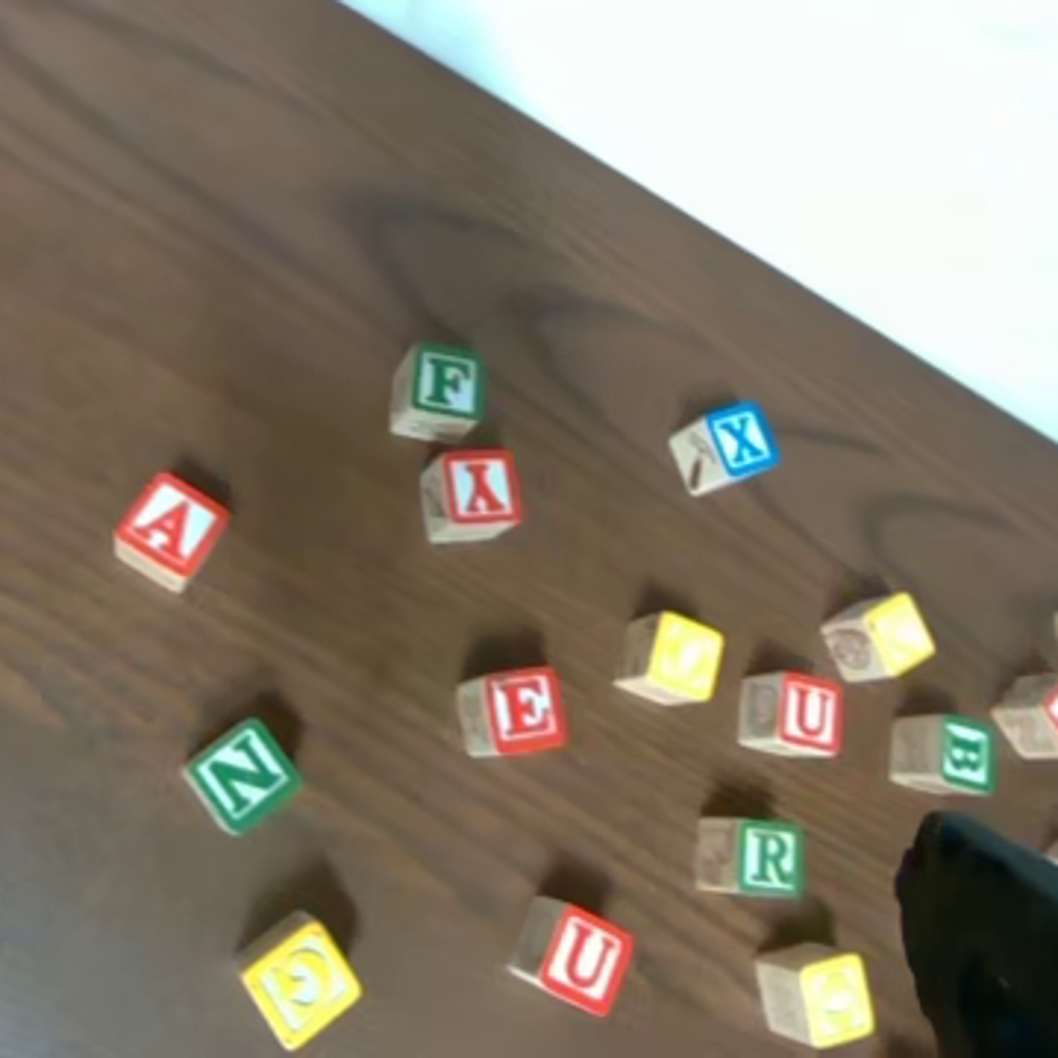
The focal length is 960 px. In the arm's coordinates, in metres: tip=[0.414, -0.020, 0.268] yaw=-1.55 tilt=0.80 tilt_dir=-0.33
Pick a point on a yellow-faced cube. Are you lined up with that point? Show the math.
Yellow-faced cube: pixel (298, 974)
Spot straight below the gripper: (177, 818)
Offset right in the image ≈ 0.040 m
Offset up in the image ≈ -0.050 m
Image right, in the arm's axes = (cos(yaw), sin(yaw)) = (cos(-1.55), sin(-1.55)) = (0.021, -1.000)
Image up, in the arm's axes = (-sin(yaw), cos(yaw)) = (1.000, 0.021)
Move = offset right · image right + offset up · image up = 0.040 · (0.021, -1.000) + (-0.050) · (1.000, 0.021) = (-0.049, -0.041) m
Goal = tip + move = (0.414, -0.020) + (-0.049, -0.041) = (0.365, -0.061) m
Length of the move = √((-0.049)² + (-0.041)²) = 0.064 m
Lined up (within 0.02 m)? 0.064 ≥ 0.02, so no
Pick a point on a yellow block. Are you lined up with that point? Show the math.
Yellow block: pixel (683, 662)
Spot straight below the gripper: (177, 818)
Offset right in the image ≈ 0.193 m
Offset up in the image ≈ 0.062 m
Image right, in the arm's axes = (cos(yaw), sin(yaw)) = (cos(-1.55), sin(-1.55)) = (0.021, -1.000)
Image up, in the arm's axes = (-sin(yaw), cos(yaw)) = (1.000, 0.021)
Move = offset right · image right + offset up · image up = 0.193 · (0.021, -1.000) + 0.062 · (1.000, 0.021) = (0.066, -0.192) m
Goal = tip + move = (0.414, -0.020) + (0.066, -0.192) = (0.480, -0.212) m
Length of the move = √(0.066² + (-0.192)²) = 0.203 m
Lined up (within 0.02 m)? 0.203 ≥ 0.02, so no
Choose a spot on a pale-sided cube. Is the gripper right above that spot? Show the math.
Pale-sided cube: pixel (815, 983)
Spot straight below the gripper: (177, 818)
Offset right in the image ≈ 0.245 m
Offset up in the image ≈ -0.062 m
Image right, in the arm's axes = (cos(yaw), sin(yaw)) = (cos(-1.55), sin(-1.55)) = (0.021, -1.000)
Image up, in the arm's axes = (-sin(yaw), cos(yaw)) = (1.000, 0.021)
Move = offset right · image right + offset up · image up = 0.245 · (0.021, -1.000) + (-0.062) · (1.000, 0.021) = (-0.057, -0.246) m
Goal = tip + move = (0.414, -0.020) + (-0.057, -0.246) = (0.357, -0.266) m
Length of the move = √((-0.057)² + (-0.246)²) = 0.253 m
Lined up (within 0.02 m)? 0.253 ≥ 0.02, so no
